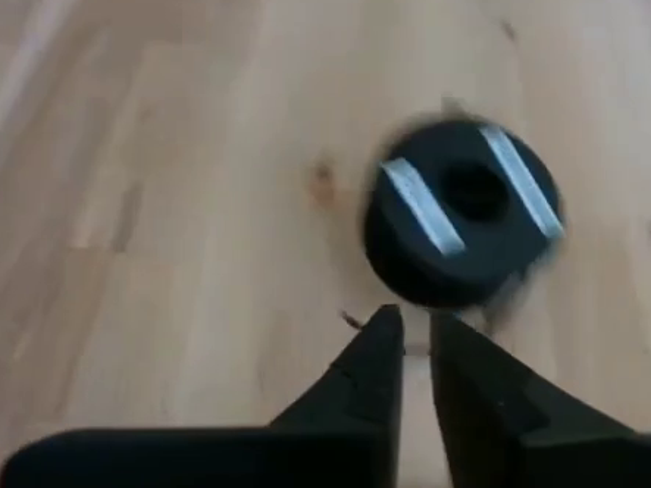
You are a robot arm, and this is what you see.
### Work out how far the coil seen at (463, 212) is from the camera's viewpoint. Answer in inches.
The coil seen at (463, 212) sits about 6.2 in away.

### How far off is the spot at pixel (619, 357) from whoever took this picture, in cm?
The camera is 17.5 cm from the spot at pixel (619, 357).

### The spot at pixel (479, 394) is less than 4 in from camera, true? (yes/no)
yes

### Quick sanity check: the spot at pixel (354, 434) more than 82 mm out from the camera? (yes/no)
no

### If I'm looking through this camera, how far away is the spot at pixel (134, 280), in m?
0.167 m.

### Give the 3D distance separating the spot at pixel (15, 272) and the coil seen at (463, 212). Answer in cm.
About 14.8 cm.

